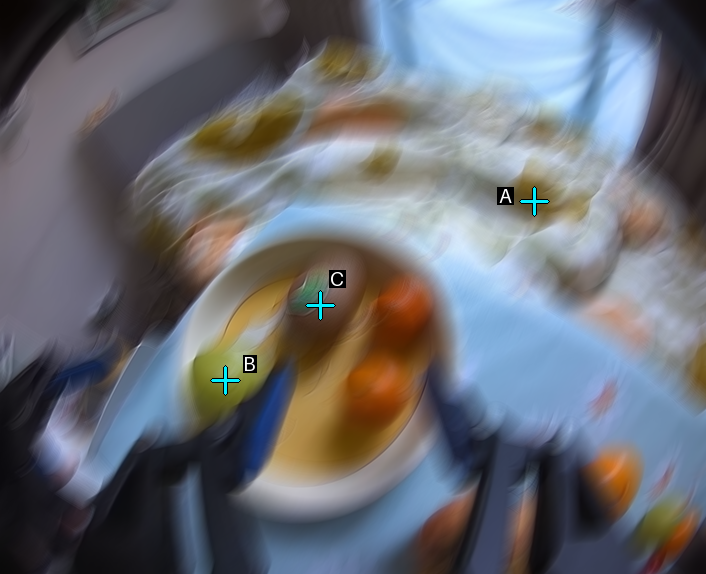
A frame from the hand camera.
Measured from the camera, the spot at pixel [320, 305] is 166mm away.
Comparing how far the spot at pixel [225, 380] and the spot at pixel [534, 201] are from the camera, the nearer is the spot at pixel [225, 380].
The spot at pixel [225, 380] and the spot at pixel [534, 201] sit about 574mm from each other.
